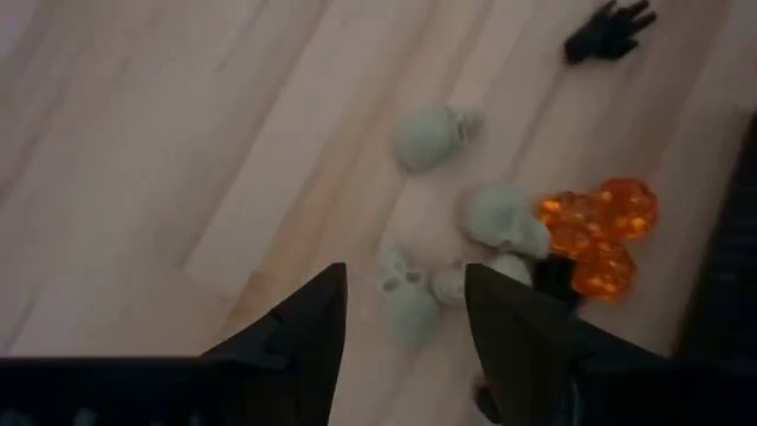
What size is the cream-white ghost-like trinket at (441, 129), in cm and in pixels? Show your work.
Real span ≈ 3.6 cm
Edges: (395, 153), (479, 111)
Span in pixels = √((479 - 395)² + (153 - 111)²) = 94 px
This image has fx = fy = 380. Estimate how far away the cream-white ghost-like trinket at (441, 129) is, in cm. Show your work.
Depth = focal length × real span / span in pixels = 380 × 3.6 / 94 = 14.6 cm
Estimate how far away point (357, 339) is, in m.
0.139
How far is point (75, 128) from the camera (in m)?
0.138
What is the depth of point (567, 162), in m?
0.150
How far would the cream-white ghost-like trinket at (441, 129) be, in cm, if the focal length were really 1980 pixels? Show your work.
Depth = focal length × real span / span in pixels = 1980 × 3.6 / 94 = 75.8 cm
